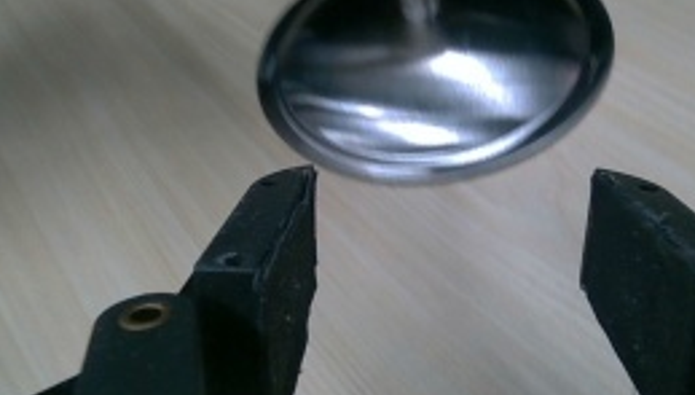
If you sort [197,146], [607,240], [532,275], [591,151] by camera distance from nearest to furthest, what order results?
[607,240]
[532,275]
[591,151]
[197,146]

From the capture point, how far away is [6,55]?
1.019ft

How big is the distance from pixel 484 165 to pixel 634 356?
12.4cm

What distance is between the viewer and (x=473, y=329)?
0.556 ft

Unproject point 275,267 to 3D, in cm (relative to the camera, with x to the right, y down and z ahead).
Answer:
(-0.9, 0.9, 7.4)

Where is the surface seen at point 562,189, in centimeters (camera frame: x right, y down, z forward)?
(7.2, -0.3, 18.9)

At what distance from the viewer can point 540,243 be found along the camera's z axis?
180 mm

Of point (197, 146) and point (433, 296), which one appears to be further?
point (197, 146)

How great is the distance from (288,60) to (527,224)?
0.412 feet

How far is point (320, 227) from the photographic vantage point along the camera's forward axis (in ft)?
0.665

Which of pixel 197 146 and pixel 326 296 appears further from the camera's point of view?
pixel 197 146

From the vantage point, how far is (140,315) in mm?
69

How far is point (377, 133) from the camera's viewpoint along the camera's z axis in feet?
0.715

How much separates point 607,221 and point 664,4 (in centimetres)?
18.5

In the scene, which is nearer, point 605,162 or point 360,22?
point 605,162

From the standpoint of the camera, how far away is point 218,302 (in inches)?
2.79

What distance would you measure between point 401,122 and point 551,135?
5.5 centimetres

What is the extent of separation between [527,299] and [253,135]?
12.3cm

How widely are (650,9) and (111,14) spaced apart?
10.35 inches

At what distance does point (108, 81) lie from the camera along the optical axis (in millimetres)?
277

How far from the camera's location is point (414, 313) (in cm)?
17.7

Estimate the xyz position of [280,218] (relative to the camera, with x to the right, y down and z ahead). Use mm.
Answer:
(-9, 3, 82)

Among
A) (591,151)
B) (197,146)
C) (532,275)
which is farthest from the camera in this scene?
(197,146)
